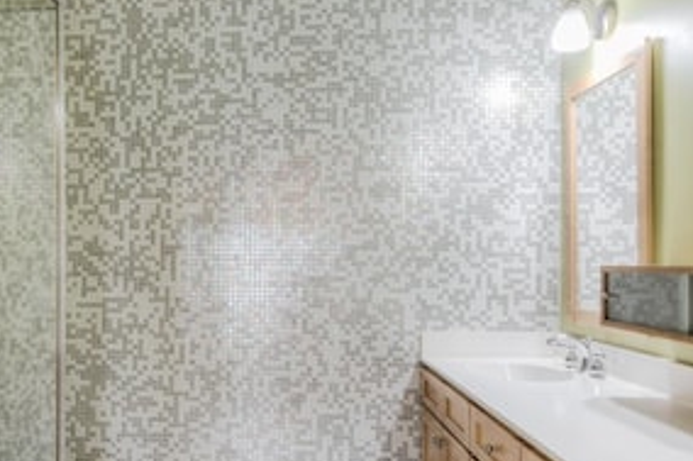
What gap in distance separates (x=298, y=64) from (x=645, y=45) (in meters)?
1.23

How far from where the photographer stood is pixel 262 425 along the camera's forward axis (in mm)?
2725

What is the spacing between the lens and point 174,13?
2833 millimetres

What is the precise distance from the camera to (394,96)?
2.86 m

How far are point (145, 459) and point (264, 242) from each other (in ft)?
3.32

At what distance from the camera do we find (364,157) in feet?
9.30

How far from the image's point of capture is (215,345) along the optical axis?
2732 millimetres

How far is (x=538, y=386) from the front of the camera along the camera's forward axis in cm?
216

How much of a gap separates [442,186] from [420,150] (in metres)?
0.17

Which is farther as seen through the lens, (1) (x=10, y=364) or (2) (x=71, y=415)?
(2) (x=71, y=415)

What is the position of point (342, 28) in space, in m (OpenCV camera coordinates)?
(-0.03, -0.80, 2.87)

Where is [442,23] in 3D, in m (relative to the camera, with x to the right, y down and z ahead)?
(0.37, -0.81, 2.91)

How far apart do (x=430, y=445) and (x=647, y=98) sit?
1377 mm

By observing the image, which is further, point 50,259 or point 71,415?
point 71,415

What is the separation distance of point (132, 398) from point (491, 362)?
4.69 feet

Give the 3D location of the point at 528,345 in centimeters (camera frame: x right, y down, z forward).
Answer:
(71, 47, 282)

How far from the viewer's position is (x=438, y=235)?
2835 millimetres

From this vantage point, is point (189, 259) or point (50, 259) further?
point (189, 259)

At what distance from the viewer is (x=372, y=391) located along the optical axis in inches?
109

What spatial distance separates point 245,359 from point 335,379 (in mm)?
374

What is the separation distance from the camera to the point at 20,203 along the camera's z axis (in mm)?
2084
